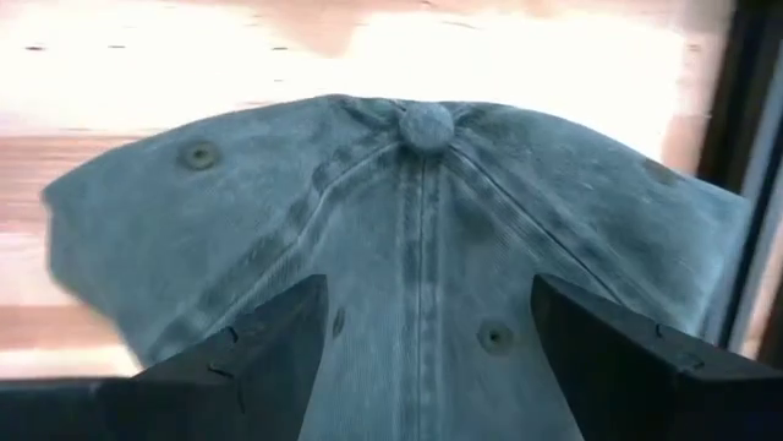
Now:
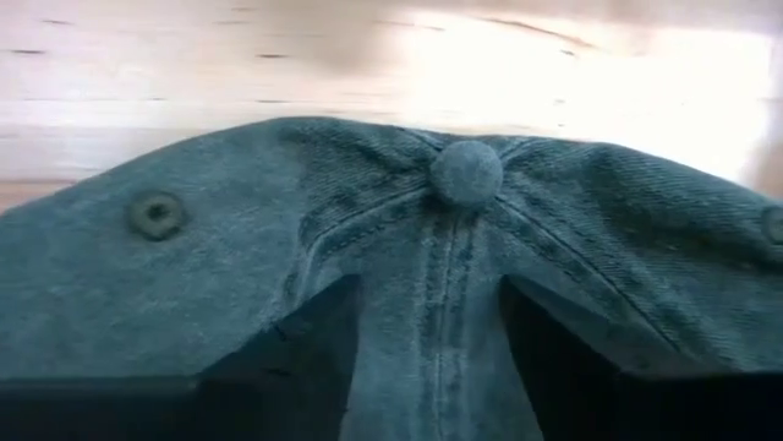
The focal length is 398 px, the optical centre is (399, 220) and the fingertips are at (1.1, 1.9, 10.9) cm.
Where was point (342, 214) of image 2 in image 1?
[343, 166]
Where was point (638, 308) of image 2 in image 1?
[564, 246]
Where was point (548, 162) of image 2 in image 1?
[489, 117]
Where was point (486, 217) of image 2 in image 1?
[446, 164]
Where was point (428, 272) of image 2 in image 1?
[406, 213]
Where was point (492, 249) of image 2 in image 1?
[453, 192]
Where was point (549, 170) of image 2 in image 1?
[491, 124]
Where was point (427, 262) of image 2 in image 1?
[404, 205]
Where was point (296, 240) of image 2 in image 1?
[308, 183]
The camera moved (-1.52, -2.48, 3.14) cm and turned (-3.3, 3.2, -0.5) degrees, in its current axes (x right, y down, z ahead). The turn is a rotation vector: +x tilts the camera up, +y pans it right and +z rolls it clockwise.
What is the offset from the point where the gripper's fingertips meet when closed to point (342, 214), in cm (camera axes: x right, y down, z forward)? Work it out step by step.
Same point in image 1: (343, 166)
Lens distortion: small
Corrected for the turn = (343, 166) rotated by (3.3, -3.2, 0.5) degrees = (320, 141)
Shift in y = 141 - 214 = -73 px
Pixels from centre = 141 - 220 = -79 px
Depth = (focal length × move down - pixels from centre × move ahead) / shift = (398 × (-2.48) - (-79) × 3.14) / (-73) = (-987.04 - (-248.06)) / (-73) = -738.98 / (-73) = 10.1 cm
Right of the camera = (x - centre x) × depth / focal length = (342 - 399) × 10.1 / 398 = -1.4 cm
Down from the camera = (y - centre y) × depth / focal length = (214 - 220) × 10.1 / 398 = -0.2 cm
From the fingertips = (right, down, depth) - fingertips = (-1.4, -0.2, 10.1) - (1.1, 1.9, 10.9) = (-2.5, -2.1, -0.8) cm
Between the fingers? no
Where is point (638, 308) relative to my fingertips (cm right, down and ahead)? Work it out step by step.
Same point in image 1: (564, 246)
Lens distortion: small
Corrected for the turn = (564, 246) rotated by (3.3, -3.2, 0.5) degrees = (538, 224)
Shift in x = 538 - 638 = -100 px
Pixels from centre = 538 - 399 = 139 px
Depth = (focal length × move right - pixels from centre × move ahead) / shift = (398 × (-1.52) - 139 × 3.14) / (-100) = (-604.96 - 436.46) / (-100) = -1041.42 / (-100) = 10.4 cm
Right of the camera = (x - centre x) × depth / focal length = (638 - 399) × 10.4 / 398 = 6.2 cm
Down from the camera = (y - centre y) × depth / focal length = (308 - 220) × 10.4 / 398 = 2.3 cm
From the fingertips = (right, down, depth) - fingertips = (6.2, 2.3, 10.4) - (1.1, 1.9, 10.9) = (5.1, 0.4, -0.5) cm
Between the fingers? no
